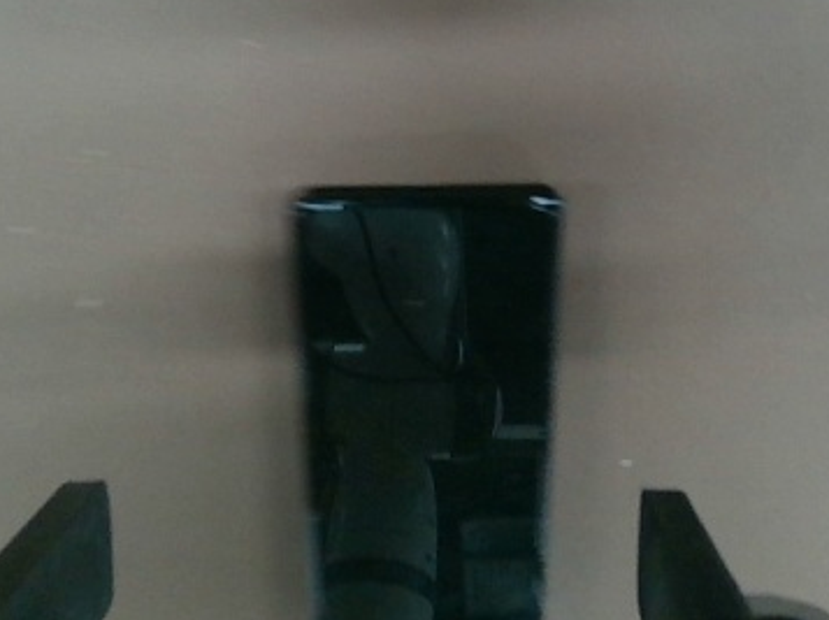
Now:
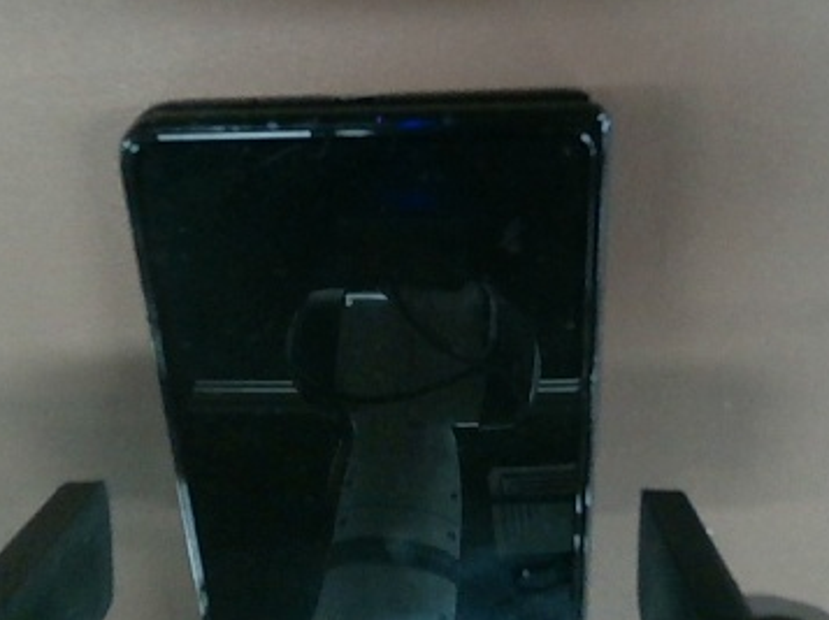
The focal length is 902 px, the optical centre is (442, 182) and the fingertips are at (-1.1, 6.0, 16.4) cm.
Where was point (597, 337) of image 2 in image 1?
[552, 375]
